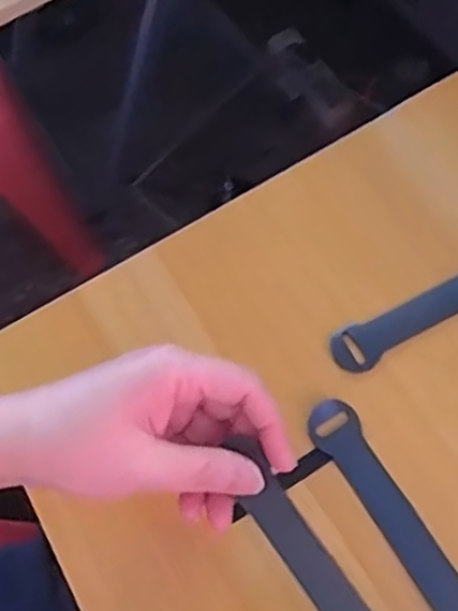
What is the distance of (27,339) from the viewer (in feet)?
1.342

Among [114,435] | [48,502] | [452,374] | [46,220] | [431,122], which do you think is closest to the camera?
[114,435]

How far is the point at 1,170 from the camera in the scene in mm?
743

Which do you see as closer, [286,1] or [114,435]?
[114,435]

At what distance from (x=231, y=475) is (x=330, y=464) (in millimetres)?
78

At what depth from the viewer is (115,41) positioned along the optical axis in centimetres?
109.3

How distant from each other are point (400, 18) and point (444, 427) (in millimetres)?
905

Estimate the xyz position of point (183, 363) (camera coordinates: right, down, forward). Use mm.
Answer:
(-19, 24, 296)

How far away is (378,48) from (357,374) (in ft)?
2.896

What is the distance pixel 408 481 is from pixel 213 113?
68.9cm

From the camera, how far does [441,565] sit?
33.8cm

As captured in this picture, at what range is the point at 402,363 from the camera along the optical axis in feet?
1.228

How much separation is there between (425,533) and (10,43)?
97.2cm

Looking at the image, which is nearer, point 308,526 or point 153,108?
point 308,526

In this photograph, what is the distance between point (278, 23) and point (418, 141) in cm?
72.4

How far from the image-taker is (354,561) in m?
0.341

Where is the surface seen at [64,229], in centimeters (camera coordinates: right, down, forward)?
(-20.0, -9.4, 85.1)

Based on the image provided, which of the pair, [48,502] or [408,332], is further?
[408,332]

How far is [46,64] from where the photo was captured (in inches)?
43.02

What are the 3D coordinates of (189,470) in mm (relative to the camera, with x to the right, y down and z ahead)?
(-16, 69, 297)

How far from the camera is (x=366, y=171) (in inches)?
17.18

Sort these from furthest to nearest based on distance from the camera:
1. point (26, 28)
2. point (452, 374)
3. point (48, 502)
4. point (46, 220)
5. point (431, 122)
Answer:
point (26, 28) > point (46, 220) > point (431, 122) > point (452, 374) > point (48, 502)

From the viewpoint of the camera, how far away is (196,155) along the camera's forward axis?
91.9cm
